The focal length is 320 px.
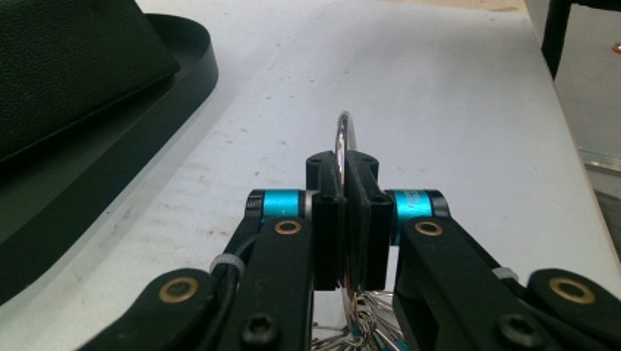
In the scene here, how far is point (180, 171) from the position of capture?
20.9 centimetres

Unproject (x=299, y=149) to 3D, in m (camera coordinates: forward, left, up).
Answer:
(0.219, 0.008, 0.018)

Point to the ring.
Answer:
[341,138]

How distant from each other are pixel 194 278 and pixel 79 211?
0.155 metres

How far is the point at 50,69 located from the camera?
21.7cm

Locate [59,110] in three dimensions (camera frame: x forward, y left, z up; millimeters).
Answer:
(221, 176, 46)

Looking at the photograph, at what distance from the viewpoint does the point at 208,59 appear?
0.844 feet

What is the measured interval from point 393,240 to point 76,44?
262mm

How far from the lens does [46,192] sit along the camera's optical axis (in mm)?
201

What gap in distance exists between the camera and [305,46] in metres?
0.316

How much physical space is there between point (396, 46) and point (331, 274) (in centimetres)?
28.3

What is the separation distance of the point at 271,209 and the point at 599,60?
2.092 m

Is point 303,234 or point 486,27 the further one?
point 486,27

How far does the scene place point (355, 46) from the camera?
0.313 m

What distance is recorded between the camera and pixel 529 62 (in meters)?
0.285

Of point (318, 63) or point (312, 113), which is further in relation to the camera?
point (318, 63)

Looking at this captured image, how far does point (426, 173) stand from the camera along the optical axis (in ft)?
0.660

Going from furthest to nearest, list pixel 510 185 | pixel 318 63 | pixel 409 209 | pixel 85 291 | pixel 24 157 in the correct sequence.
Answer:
pixel 318 63, pixel 24 157, pixel 510 185, pixel 85 291, pixel 409 209
